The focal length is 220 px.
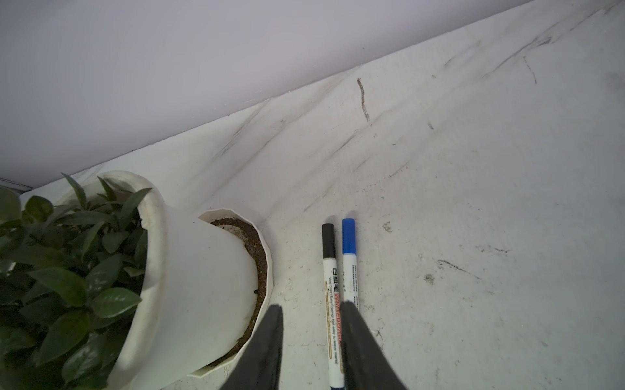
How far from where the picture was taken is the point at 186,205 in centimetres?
32.9

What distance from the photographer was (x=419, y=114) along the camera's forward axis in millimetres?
255

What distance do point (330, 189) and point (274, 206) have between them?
7.3cm

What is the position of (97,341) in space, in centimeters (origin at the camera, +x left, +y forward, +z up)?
(10.4, 10.8, -7.1)

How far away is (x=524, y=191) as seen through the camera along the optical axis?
0.195 meters

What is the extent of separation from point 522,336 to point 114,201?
31.7 centimetres

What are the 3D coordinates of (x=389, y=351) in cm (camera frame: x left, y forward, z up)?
(-6.9, 18.8, -13.1)

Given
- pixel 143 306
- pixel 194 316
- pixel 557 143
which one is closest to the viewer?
pixel 143 306

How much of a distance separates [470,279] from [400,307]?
0.063m

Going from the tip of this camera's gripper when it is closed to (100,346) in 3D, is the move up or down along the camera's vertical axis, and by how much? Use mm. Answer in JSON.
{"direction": "down", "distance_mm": 23}

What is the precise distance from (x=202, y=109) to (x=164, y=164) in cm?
11.3

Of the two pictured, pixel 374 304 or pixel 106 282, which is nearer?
pixel 106 282

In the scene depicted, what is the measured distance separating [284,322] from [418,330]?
0.125m

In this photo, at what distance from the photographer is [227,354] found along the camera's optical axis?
0.219 metres

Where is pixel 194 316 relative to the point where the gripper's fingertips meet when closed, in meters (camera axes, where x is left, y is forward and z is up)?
(0.080, 0.061, -0.034)

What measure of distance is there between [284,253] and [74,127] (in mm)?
455

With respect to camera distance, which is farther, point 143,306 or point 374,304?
point 374,304

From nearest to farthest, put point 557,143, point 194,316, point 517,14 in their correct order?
point 194,316
point 557,143
point 517,14

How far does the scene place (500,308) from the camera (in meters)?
0.174

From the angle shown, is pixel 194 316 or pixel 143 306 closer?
pixel 143 306

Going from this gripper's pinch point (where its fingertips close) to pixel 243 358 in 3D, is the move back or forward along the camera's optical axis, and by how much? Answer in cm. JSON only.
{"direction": "back", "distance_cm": 2.9}

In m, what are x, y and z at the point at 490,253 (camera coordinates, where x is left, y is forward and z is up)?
(-0.157, 0.188, -0.052)

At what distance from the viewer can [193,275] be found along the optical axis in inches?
6.12

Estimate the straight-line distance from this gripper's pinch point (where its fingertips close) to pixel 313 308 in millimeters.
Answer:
141

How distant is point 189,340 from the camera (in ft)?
0.509

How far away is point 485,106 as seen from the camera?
0.233m

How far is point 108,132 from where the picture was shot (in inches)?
16.05
